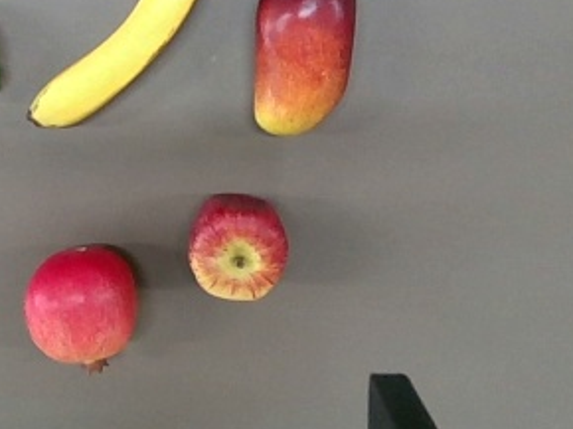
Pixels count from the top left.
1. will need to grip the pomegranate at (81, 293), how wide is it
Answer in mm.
74 mm
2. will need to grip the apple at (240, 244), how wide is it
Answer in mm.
64 mm
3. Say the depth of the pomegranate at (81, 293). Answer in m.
0.502 m
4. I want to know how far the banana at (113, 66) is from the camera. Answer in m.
0.496 m
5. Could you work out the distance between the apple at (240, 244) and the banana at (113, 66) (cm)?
14.1 cm
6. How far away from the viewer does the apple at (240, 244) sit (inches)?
19.4 in
